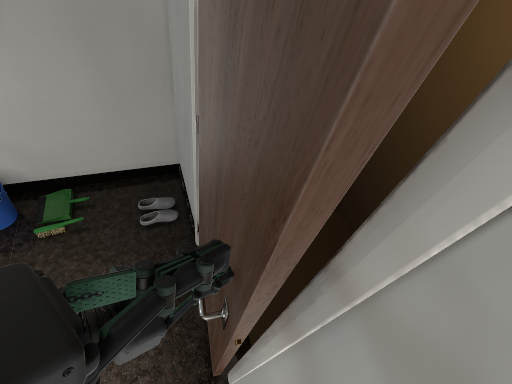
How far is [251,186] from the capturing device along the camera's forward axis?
0.313 meters

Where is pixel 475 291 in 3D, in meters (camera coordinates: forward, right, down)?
(0.166, 0.143, 0.065)

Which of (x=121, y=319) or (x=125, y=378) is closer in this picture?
(x=121, y=319)

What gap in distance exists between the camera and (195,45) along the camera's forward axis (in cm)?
81.5

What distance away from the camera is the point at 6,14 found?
3.772 feet

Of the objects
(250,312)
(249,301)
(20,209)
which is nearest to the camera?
(249,301)

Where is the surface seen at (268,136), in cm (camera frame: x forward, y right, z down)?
(24.0, 1.2, -5.2)

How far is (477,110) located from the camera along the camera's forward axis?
0.460ft

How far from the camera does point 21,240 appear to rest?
1655 mm

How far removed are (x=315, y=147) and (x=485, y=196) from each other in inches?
3.78

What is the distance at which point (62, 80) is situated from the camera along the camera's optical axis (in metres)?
1.421

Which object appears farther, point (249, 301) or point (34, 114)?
point (34, 114)

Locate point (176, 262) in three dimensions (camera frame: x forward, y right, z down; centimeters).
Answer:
(21.5, -6.7, 5.9)

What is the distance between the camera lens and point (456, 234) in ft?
0.521

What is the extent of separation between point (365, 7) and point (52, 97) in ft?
6.178

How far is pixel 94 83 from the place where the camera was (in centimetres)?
148.7

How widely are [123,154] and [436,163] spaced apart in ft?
6.897

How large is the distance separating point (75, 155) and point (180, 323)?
1354 millimetres

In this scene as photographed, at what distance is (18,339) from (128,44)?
166.0 cm

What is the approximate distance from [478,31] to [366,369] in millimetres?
1543

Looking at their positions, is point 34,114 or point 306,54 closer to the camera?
point 306,54

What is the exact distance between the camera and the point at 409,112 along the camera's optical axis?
1.520 meters

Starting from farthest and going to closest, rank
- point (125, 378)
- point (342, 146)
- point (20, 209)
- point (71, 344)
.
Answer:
point (20, 209)
point (125, 378)
point (342, 146)
point (71, 344)
